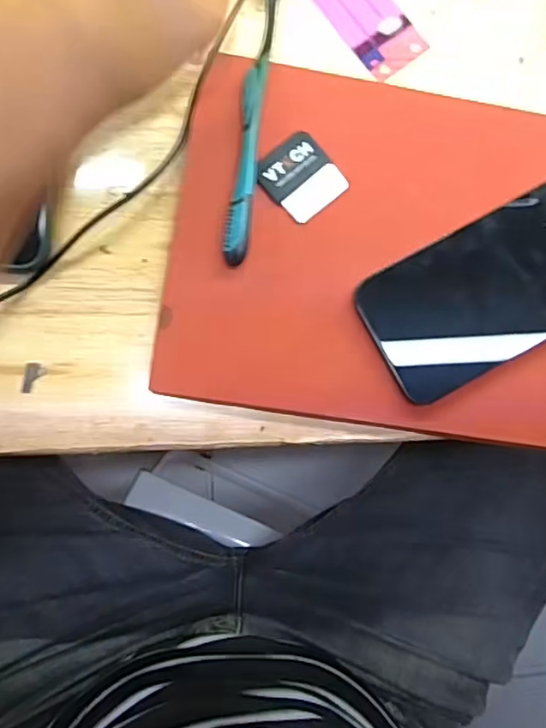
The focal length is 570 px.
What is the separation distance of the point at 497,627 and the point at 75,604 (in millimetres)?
333

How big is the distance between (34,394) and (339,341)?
0.17 meters

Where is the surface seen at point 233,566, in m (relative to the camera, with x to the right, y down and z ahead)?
(-0.033, 0.176, 0.502)

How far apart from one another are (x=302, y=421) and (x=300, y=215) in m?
0.12

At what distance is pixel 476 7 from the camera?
340 mm

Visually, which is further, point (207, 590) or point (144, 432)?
point (207, 590)

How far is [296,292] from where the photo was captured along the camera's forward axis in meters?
0.31

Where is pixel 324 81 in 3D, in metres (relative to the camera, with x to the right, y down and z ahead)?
(0.030, -0.163, 0.329)

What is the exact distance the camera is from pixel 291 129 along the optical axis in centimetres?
32.2

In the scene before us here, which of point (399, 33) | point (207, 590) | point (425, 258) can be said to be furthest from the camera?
point (207, 590)

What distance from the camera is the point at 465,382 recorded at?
1.005ft

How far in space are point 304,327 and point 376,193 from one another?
8.7 centimetres

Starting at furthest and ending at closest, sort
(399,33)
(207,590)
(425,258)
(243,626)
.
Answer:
(207,590) → (243,626) → (399,33) → (425,258)

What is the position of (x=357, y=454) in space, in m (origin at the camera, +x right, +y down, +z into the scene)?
(0.149, 0.158, 0.993)

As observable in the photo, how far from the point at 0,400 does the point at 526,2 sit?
0.39 meters

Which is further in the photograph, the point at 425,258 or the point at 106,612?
the point at 106,612

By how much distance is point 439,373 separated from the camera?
303mm

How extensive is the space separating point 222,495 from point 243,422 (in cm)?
71.5

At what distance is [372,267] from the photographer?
1.018 feet

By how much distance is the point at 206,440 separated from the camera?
1.038ft

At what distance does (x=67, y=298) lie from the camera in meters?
0.32

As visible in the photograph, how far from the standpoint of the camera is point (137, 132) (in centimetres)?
32.8
